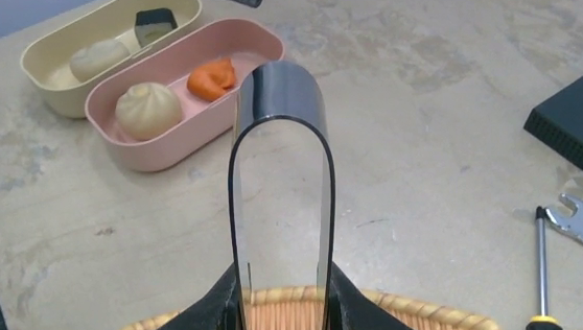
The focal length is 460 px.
Measured from the camera, the spot at (65, 39) is 486mm away.
Relative to the camera, the spot at (26, 299) sits at a depth of 334mm.
In this image, the depth of the spot at (153, 76) is roughly 453mm.
